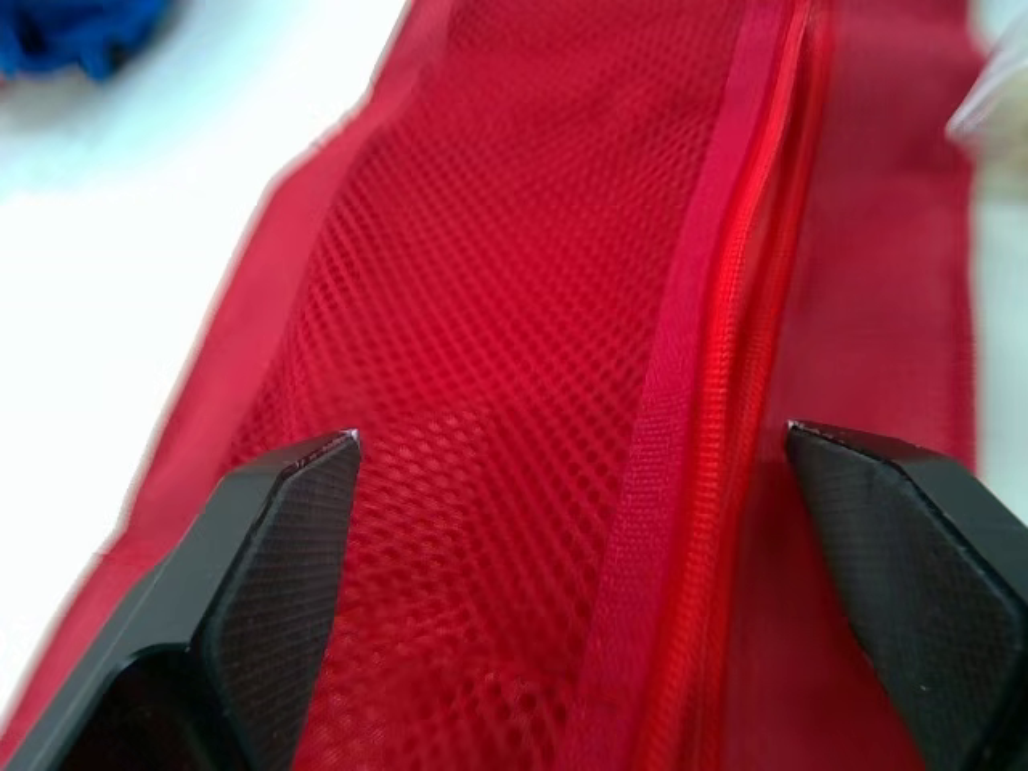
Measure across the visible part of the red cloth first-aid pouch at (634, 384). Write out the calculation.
Actual span: about 16.5 cm
Endpoints: (186, 382), (972, 386)
Span in the image = sqrt((972 - 186)^2 + (386 - 382)^2) = 786 px
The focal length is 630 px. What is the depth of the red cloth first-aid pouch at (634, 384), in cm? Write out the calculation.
Depth = focal length * actual span / span in the image = 630 * 16.5 / 786 = 13.2 cm
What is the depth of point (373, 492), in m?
0.11
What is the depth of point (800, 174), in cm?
11.9
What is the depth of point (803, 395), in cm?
10.2
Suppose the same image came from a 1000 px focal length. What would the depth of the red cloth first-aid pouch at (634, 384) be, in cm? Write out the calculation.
Depth = focal length * actual span / span in the image = 1000 * 16.5 / 786 = 21.0 cm
